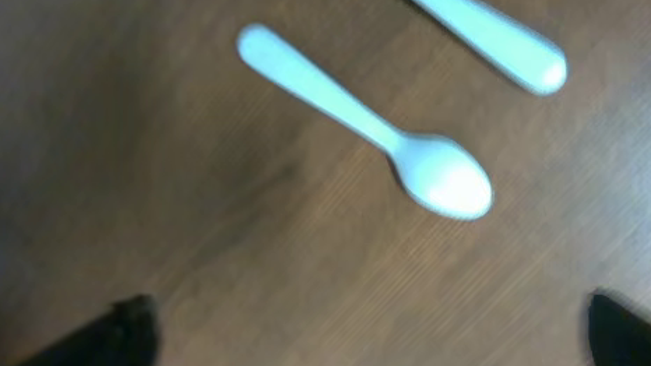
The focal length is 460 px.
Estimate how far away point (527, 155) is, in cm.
22.5
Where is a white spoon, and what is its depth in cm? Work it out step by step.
Location: (442, 175)
Edge pixels: (254, 24), (485, 212)
Size in pixels = √((485 − 254)² + (212 − 24)²) = 298 px
Real size ≈ 15.8 cm
Depth = focal length × real size ÷ size in pixels = 460 × 15.8 ÷ 298 = 24.4 cm
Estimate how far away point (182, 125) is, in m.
0.264
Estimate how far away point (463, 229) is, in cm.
23.3
